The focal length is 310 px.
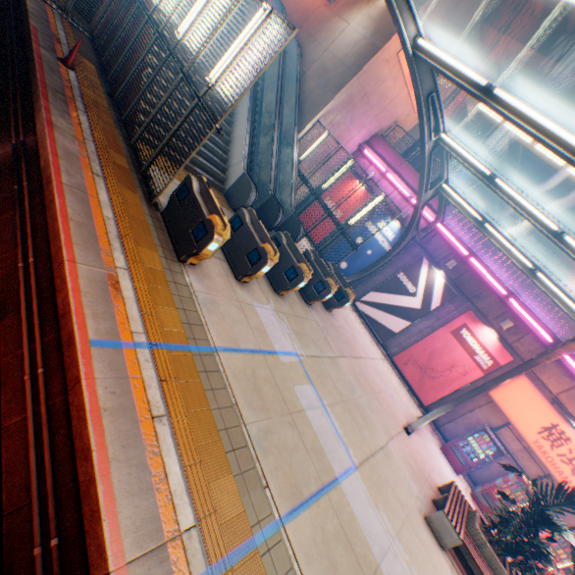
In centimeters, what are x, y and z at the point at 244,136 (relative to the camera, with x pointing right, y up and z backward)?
(-175, 610, -1278)

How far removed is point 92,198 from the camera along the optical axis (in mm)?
6167

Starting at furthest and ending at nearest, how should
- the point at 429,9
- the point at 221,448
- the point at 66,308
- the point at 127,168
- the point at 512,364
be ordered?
the point at 429,9
the point at 512,364
the point at 127,168
the point at 221,448
the point at 66,308

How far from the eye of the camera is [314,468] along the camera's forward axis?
6124mm

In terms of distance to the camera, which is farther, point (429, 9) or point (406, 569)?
point (429, 9)

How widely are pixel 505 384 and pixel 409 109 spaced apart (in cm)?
1602

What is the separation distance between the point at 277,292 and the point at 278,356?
303cm

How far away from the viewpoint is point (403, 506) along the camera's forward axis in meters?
7.93

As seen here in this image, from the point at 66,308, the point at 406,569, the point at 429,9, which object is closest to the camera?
the point at 66,308

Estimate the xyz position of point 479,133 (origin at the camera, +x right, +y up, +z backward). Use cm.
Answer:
(1491, 1196, -2518)

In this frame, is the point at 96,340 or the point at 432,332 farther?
the point at 432,332

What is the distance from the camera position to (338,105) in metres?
16.8

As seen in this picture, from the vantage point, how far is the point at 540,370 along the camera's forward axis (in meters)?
13.2

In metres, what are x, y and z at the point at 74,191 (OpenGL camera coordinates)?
(-4.06, 1.82, -5.86)

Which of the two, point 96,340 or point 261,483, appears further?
point 261,483

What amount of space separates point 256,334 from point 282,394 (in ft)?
5.27

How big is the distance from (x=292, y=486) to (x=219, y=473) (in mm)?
1618

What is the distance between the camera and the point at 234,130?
1321 centimetres

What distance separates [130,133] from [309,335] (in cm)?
812

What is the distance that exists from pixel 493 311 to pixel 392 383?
5541 millimetres

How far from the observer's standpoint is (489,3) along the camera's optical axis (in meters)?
16.2

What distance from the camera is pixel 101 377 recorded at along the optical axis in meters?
3.98

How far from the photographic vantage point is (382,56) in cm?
1577
